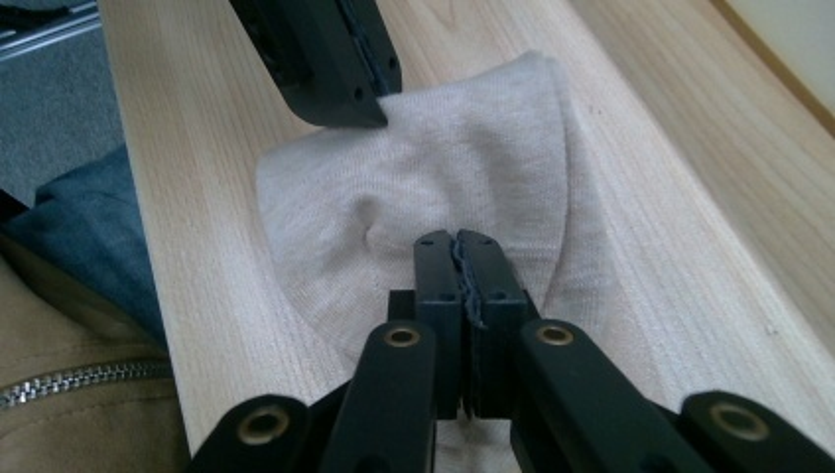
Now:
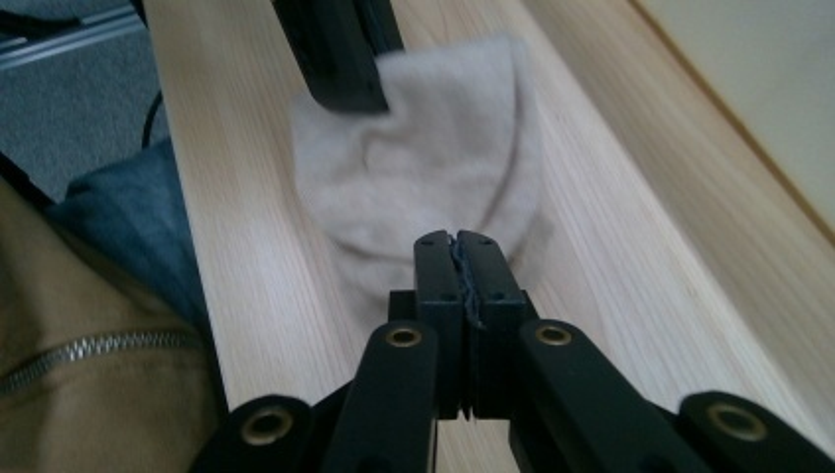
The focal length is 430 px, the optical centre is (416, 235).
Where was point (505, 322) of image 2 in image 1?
on the gripper
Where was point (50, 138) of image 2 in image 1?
[44, 134]
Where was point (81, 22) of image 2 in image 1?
[70, 12]
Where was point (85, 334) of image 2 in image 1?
[28, 375]
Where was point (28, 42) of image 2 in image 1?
[17, 34]
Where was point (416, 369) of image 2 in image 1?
on the gripper
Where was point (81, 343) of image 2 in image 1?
[24, 387]
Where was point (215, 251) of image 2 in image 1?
[172, 279]
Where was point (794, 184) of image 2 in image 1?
out of view
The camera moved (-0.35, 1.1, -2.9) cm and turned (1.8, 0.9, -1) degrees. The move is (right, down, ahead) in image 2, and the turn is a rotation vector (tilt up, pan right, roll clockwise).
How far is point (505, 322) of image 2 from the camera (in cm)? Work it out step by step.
In image 1: it moves with the camera, so can't triangulate
Depth by eye: about 6.7 cm
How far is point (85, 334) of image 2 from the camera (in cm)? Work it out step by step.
In image 1: (28, 375)
Lens distortion: small
Without the rotation = (28, 375) rotated by (-1.8, -0.9, 1) degrees = (9, 385)
Disparity in x = 9 - 85 = -76 px
Pixels from centre = 9 - 416 = -407 px
Depth = (focal length * move right - pixels from centre * move ahead) / disparity = (430 * (-0.35) - (-407) * (-2.9)) / (-76) = (-150.5 - 1180.3) / (-76) = -1330.8 / (-76) = 17.5 cm
